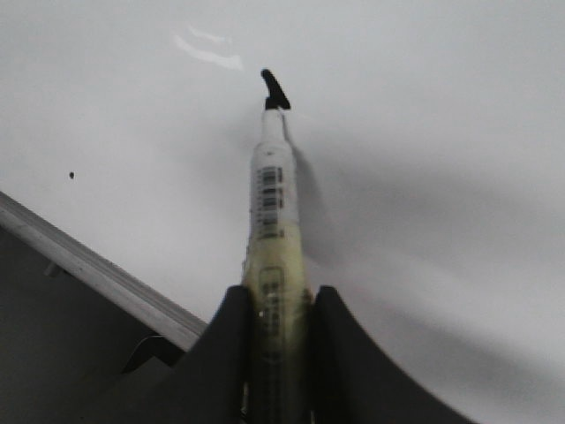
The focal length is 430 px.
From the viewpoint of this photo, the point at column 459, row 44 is 12 centimetres away.
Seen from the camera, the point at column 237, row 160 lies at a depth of 17 centimetres.
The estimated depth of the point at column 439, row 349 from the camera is 16 centimetres.
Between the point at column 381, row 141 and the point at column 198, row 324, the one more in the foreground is the point at column 381, row 141.
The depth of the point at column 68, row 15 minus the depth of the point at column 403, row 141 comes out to 4 centimetres.
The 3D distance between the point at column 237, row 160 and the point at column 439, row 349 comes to 10 centimetres.
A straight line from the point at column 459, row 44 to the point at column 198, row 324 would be 16 centimetres long.
